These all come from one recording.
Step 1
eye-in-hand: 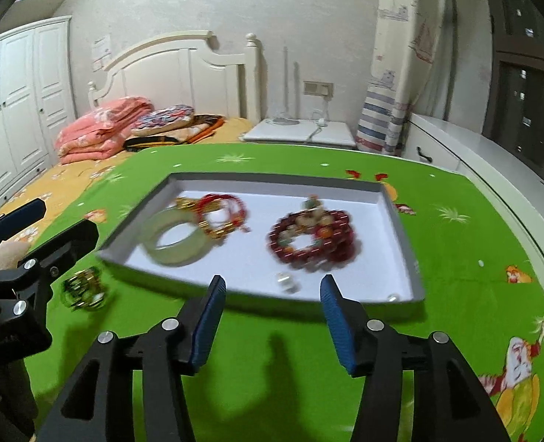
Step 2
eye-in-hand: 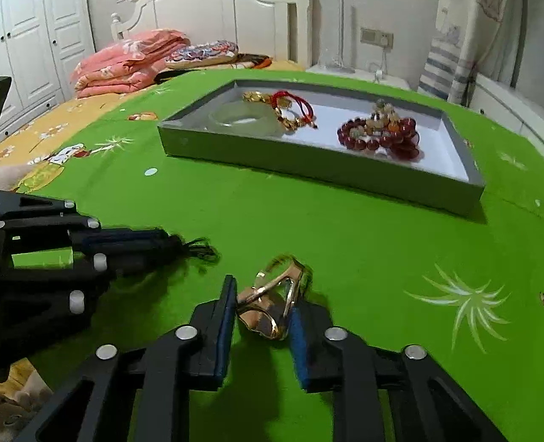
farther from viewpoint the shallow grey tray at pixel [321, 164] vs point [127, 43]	point [127, 43]
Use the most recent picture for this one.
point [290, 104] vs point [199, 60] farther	point [199, 60]
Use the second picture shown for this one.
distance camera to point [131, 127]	31.5 centimetres
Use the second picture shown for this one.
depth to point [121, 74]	109.5 centimetres
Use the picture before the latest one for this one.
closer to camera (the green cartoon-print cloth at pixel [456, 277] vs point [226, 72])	the green cartoon-print cloth at pixel [456, 277]
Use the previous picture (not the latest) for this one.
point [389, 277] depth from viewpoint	18.7 centimetres
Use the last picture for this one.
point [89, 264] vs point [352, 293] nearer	point [89, 264]
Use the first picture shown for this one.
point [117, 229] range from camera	20.8 centimetres
